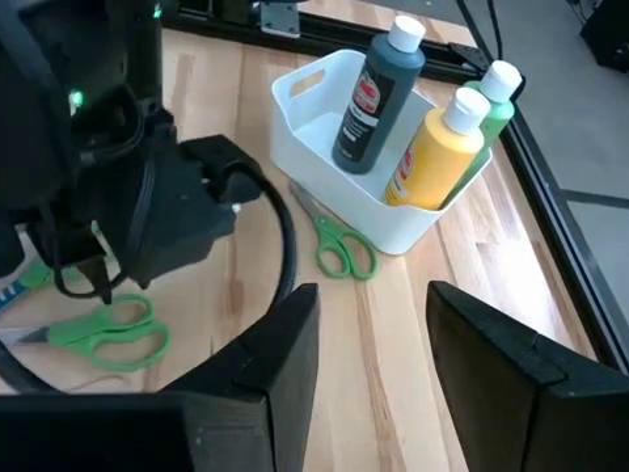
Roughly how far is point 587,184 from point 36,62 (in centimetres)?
246.3

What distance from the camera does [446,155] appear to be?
30.7 cm

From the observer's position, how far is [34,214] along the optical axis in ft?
0.740

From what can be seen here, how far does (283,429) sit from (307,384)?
0.019m

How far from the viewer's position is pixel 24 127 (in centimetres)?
13.8

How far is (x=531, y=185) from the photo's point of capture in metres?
0.517

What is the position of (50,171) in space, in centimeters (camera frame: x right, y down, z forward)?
(-9.1, -2.2, 15.3)

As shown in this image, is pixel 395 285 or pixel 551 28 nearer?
pixel 395 285

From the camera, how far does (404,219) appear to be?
14.29 inches

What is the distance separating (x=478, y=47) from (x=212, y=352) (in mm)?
632

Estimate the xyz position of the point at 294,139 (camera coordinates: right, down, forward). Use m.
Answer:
(-0.018, -0.088, 0.393)

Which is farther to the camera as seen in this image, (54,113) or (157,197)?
(157,197)

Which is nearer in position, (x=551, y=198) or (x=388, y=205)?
(x=388, y=205)

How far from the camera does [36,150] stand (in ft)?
0.474

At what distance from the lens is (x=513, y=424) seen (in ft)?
0.224

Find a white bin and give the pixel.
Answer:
[357, 184]

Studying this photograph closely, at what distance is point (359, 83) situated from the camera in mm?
385

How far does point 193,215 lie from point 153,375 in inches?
5.84
